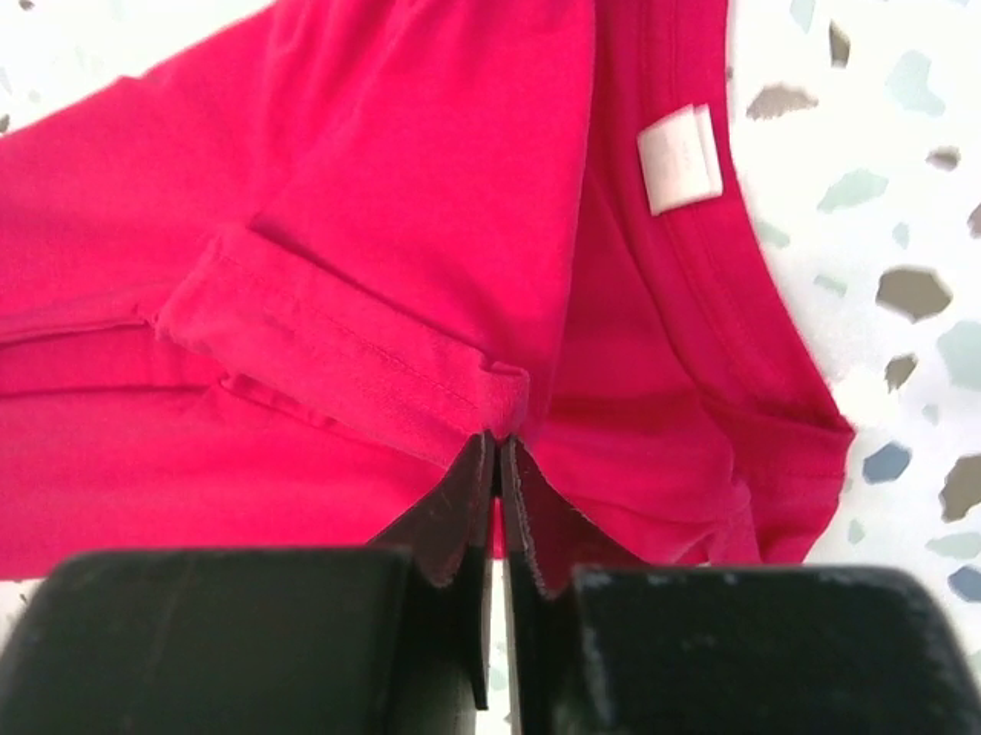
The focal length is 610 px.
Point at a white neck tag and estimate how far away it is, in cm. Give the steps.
Pixel: (679, 158)
Edge pixels: (671, 116), (687, 204)
Size in the image = √((687 − 671)² + (204 − 116)²) = 89 px
True size ≈ 2.8 cm
Depth = focal length × true size / size in the image = 610 × 2.8 / 89 = 19.2 cm
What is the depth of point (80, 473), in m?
0.296
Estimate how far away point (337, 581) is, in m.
0.033
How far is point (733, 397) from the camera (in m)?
0.204
